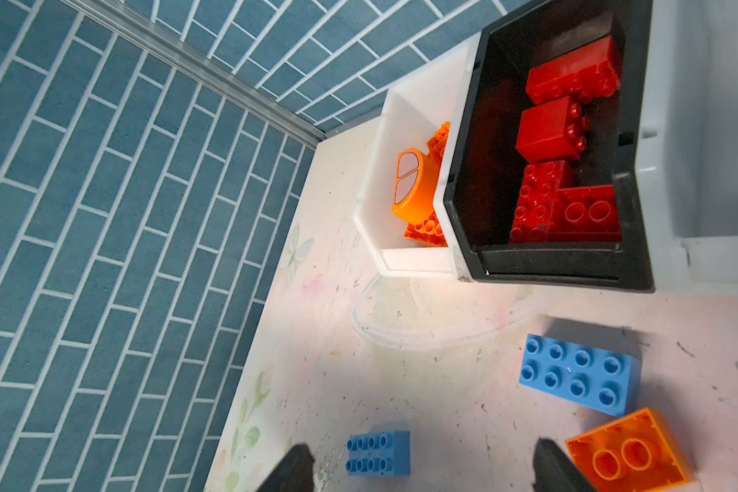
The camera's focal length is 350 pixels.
**Question:** Would a gripper starting at the left edge of the image have more or less risk of hitting the blue lego at column 591, row 377 than one at the right edge?
**Answer:** less

**Question:** If pixels are streamed from the bottom row upward, does the blue lego at column 591, row 377 arrive before the red lego at column 584, row 74?
**Answer:** yes

**Question:** If the photo were mistakenly rotated 180 degrees and then flipped top-to-bottom, which side of centre would the blue lego at column 591, row 377 be on, left or right?
**Answer:** left

